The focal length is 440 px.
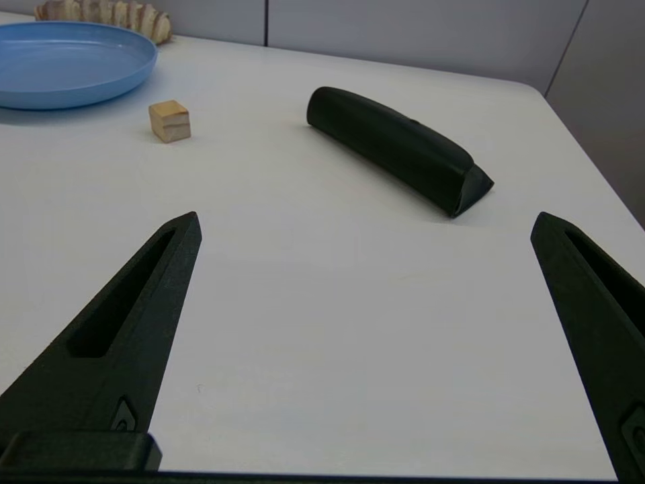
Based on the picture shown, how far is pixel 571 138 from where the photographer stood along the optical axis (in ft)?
1.567

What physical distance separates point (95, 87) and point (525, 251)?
39.2 cm

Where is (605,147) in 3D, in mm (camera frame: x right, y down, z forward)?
(428, -143, 650)

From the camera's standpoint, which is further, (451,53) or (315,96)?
(451,53)

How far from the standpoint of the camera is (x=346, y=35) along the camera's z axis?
1.961 feet

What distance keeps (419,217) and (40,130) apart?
334 millimetres

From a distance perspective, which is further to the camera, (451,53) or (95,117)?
(451,53)

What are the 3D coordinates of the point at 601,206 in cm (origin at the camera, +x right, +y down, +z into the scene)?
(23.9, -3.0, 36.7)

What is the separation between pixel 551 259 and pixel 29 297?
0.832ft

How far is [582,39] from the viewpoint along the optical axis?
1.871ft

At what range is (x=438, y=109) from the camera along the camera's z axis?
50.3 centimetres

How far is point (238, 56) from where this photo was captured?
1.889 feet

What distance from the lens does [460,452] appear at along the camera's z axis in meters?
0.188

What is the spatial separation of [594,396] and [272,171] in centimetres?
30.1

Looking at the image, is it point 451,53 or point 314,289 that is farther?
point 451,53

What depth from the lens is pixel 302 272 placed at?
271 mm

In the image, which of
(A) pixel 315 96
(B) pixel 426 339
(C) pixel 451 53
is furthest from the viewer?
(C) pixel 451 53

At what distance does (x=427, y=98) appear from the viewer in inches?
20.86

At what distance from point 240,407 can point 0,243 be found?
0.192 m

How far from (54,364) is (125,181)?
0.284 meters

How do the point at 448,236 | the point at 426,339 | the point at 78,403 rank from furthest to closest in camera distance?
1. the point at 448,236
2. the point at 426,339
3. the point at 78,403

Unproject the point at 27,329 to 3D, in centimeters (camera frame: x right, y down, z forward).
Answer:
(-15.0, 4.5, 22.0)

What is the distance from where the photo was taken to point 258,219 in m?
0.309
